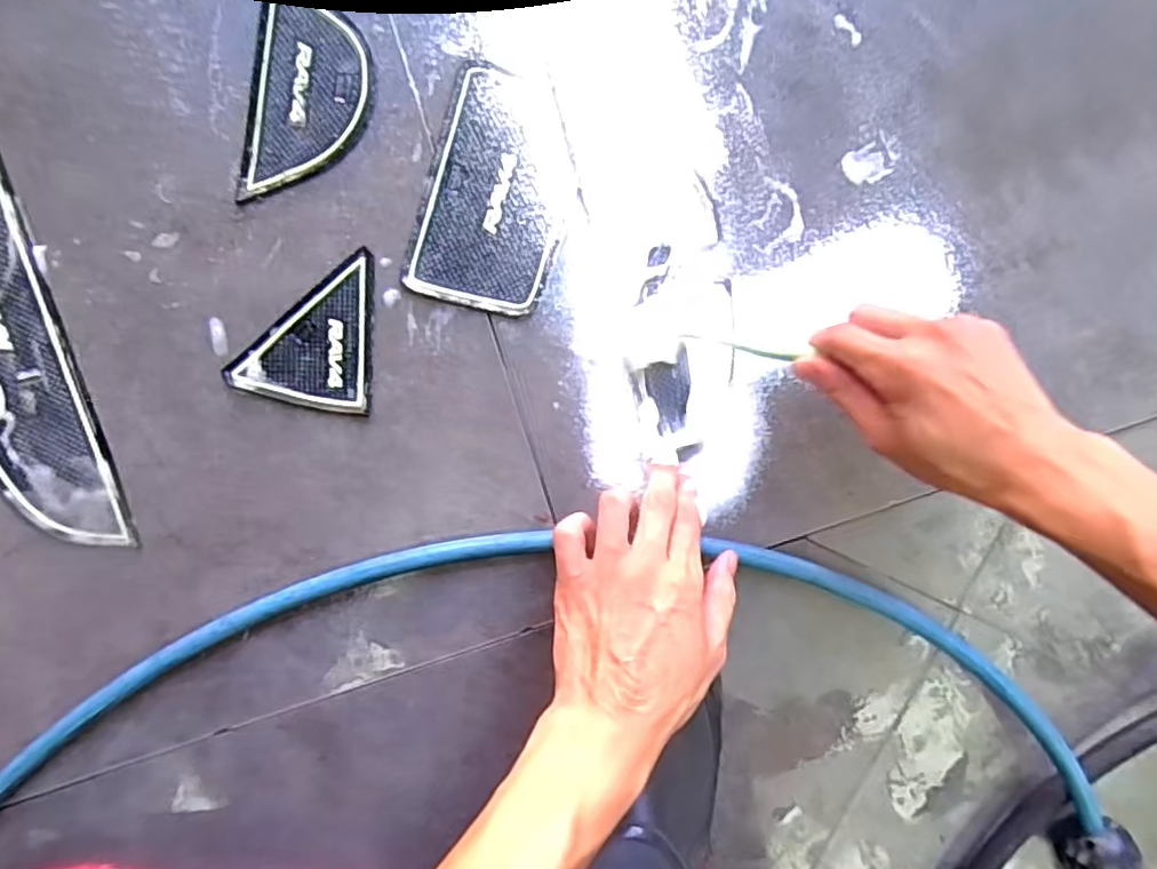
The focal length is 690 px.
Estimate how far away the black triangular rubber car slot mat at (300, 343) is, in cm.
40.6
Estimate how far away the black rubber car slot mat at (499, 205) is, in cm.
40.9
